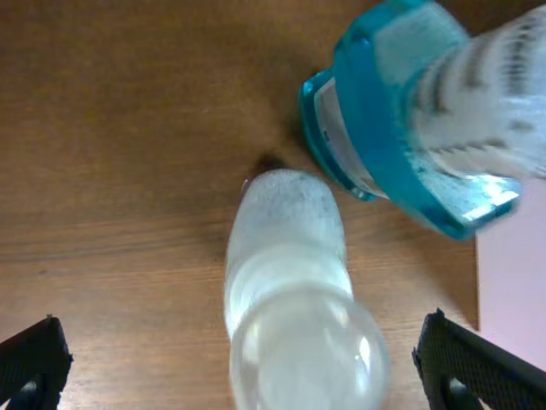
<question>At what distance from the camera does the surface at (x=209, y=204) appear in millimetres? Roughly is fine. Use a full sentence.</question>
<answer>The image puts the surface at (x=209, y=204) at a depth of 240 millimeters.</answer>
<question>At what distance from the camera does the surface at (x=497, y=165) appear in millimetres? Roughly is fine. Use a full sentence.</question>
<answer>Judging by eye, the surface at (x=497, y=165) is 76 millimeters from the camera.</answer>
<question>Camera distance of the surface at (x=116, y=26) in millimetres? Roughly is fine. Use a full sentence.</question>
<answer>The range from the camera to the surface at (x=116, y=26) is 222 millimeters.</answer>
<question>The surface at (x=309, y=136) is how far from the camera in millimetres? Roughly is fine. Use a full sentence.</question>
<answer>Measured from the camera, the surface at (x=309, y=136) is 218 millimeters away.</answer>
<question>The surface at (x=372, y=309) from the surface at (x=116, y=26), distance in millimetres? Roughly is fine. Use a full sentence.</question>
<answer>Between the surface at (x=372, y=309) and the surface at (x=116, y=26), the distance is 248 millimeters.</answer>
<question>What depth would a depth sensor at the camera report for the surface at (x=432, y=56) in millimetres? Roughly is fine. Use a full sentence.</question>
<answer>The distance from the camera to the surface at (x=432, y=56) comes out to 101 millimeters.</answer>
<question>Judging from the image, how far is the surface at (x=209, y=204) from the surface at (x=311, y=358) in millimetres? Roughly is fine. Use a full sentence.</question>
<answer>As the crow flies, the surface at (x=209, y=204) to the surface at (x=311, y=358) is 167 millimeters.</answer>
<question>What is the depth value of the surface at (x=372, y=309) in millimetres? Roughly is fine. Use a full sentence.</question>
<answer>The z-distance from the camera to the surface at (x=372, y=309) is 256 millimeters.</answer>
